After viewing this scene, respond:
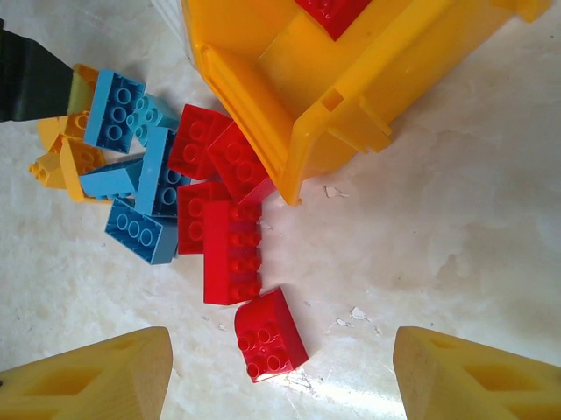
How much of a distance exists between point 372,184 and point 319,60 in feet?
0.280

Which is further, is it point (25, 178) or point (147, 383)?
point (25, 178)

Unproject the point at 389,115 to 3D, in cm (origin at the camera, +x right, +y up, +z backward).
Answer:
(5.5, 5.0, -17.5)

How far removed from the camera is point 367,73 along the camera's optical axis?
12.2 cm

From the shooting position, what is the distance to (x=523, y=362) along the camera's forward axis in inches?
2.73

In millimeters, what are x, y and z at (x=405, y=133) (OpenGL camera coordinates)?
(68, 44, -188)

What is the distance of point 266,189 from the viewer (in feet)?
0.715

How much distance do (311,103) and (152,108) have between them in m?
0.131

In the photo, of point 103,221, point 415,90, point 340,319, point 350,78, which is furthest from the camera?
point 103,221

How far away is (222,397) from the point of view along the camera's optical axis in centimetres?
24.1

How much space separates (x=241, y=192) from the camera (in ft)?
0.707

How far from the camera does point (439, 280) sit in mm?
176

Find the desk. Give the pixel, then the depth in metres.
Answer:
(455,227), 0.173 metres

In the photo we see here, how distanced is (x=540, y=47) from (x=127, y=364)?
0.208 m

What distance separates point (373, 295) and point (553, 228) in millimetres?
90

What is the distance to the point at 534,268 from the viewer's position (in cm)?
15.6

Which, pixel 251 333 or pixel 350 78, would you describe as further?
pixel 251 333

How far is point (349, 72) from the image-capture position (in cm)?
12.5

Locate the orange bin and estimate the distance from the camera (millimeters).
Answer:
(289, 79), 224 millimeters
